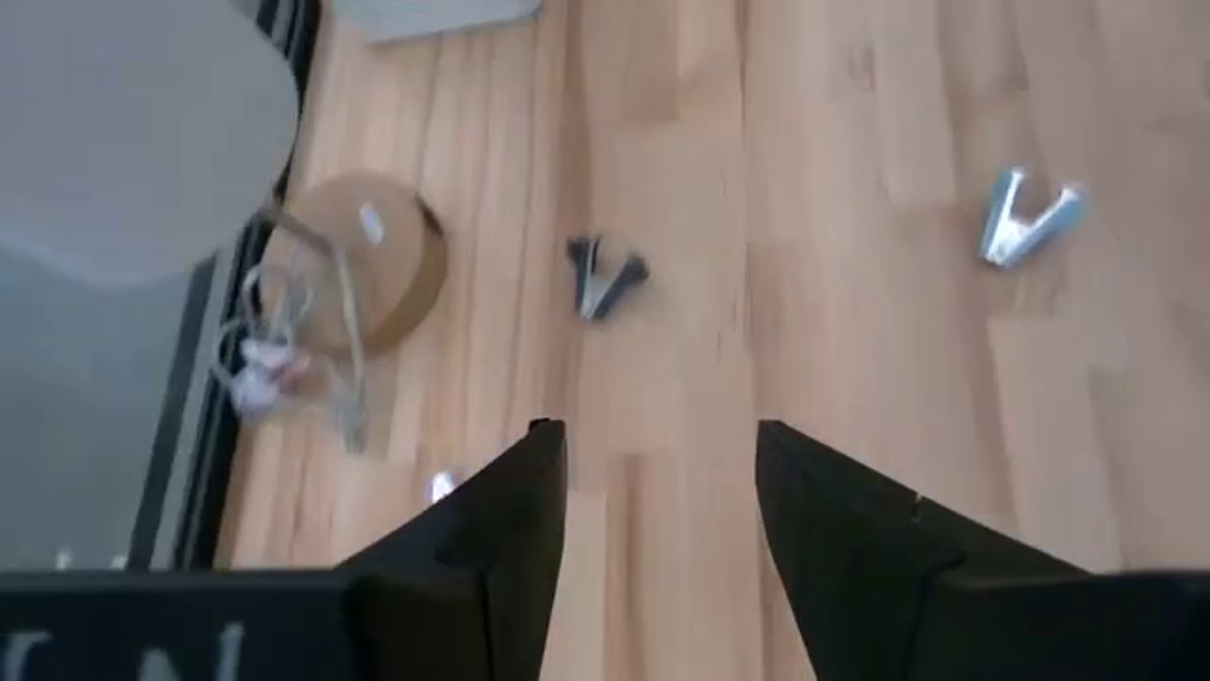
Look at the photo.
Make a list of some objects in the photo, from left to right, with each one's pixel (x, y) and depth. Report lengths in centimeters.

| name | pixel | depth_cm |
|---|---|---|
| white lamp shade | [138, 139] | 25.1 |
| white cable | [258, 392] | 44.1 |
| black metal clip | [596, 297] | 41.5 |
| silver metal clip | [1006, 239] | 36.3 |

